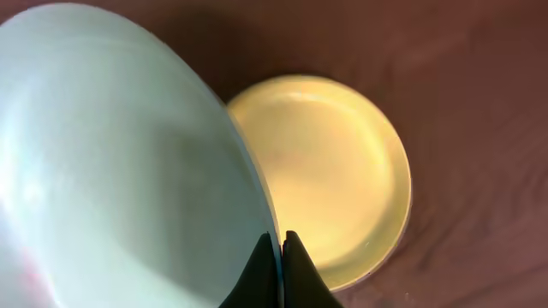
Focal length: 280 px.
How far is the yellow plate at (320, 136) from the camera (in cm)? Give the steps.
Real size ≈ 19.7 cm
Edge pixels: (294, 76), (374, 268)
Apparent size = √((374 - 294)² + (268 - 76)²) = 208 px
Depth = focal length · real size / apparent size = 280 · 19.7 / 208 = 26.5 cm
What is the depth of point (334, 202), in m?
0.26
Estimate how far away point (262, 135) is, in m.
0.27
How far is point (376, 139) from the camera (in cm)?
27.5
